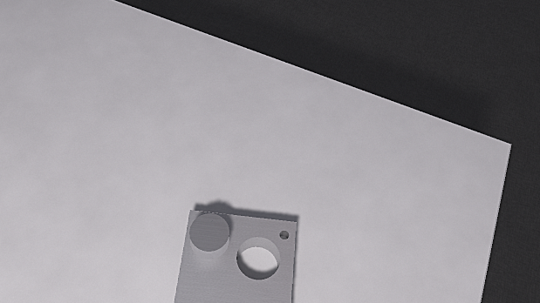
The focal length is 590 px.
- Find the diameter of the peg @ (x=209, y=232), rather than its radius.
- 0.039 m
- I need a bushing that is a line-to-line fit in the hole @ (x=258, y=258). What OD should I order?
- 0.043 m
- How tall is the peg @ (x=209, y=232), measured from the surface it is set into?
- 0.023 m
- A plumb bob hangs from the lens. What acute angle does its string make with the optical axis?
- 29 deg
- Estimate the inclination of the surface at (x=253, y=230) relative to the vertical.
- 90 deg
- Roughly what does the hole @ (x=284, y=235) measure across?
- 0.010 m
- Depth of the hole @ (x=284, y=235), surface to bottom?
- 0.015 m
